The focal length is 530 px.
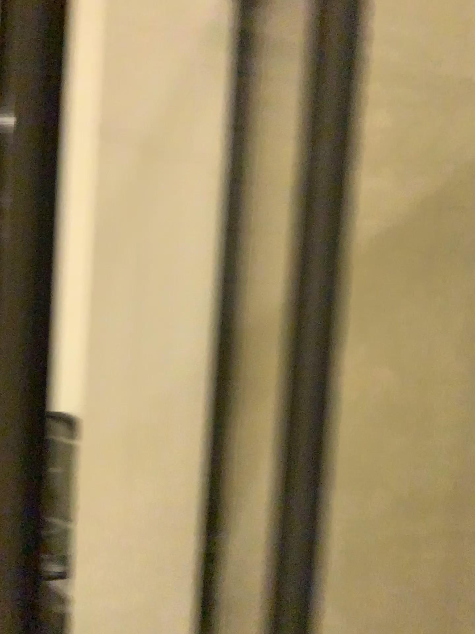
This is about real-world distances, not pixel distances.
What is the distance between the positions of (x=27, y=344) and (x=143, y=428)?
82 cm

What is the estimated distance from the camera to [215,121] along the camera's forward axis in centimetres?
138

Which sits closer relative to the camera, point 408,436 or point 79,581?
point 408,436

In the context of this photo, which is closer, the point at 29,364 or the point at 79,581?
the point at 29,364

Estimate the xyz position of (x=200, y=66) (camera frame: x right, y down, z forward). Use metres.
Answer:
(-0.10, -0.64, 1.38)

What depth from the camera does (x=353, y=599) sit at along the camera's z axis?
0.96m

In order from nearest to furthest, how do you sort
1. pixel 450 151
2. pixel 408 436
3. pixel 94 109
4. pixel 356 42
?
pixel 356 42 → pixel 450 151 → pixel 408 436 → pixel 94 109

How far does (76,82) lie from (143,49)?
0.94 meters

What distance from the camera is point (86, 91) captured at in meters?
2.28

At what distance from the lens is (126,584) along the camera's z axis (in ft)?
4.92

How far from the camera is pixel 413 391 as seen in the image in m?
0.83

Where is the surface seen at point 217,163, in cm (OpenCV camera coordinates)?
(-5, -38, 133)

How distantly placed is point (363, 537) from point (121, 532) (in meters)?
0.89

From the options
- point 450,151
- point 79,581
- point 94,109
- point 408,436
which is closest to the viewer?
point 450,151

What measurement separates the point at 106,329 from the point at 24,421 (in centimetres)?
81

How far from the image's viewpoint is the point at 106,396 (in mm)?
1520

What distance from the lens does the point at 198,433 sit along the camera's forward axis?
1353 mm

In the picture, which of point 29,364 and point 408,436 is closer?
point 29,364

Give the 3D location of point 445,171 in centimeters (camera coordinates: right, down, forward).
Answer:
(31, -22, 81)

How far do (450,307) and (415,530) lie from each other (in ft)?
1.32

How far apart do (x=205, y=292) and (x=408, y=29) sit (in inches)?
29.4

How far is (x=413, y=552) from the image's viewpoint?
0.92 meters

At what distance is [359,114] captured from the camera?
722 mm
